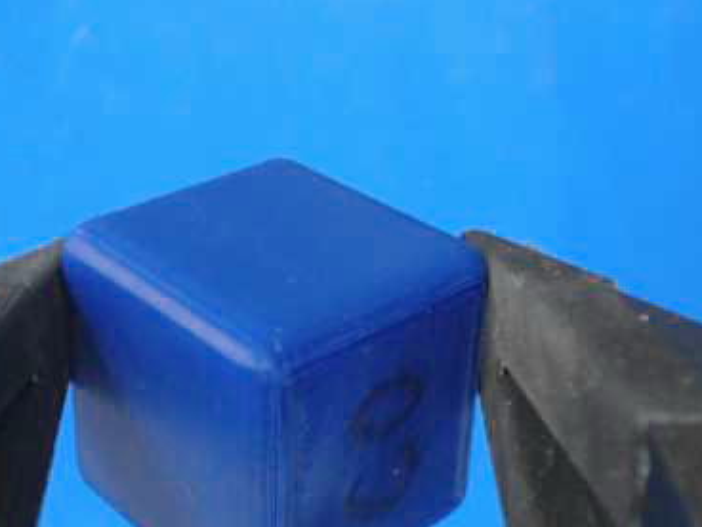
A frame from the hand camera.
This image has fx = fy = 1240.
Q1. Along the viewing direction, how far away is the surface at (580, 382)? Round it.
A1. 11 cm.

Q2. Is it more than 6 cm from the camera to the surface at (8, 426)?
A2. Yep.

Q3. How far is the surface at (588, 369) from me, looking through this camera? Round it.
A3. 11 cm.

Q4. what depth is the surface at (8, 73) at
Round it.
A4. 39 cm.

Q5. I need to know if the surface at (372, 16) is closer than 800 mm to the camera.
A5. Yep.

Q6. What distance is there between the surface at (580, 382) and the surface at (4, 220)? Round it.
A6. 30 cm.

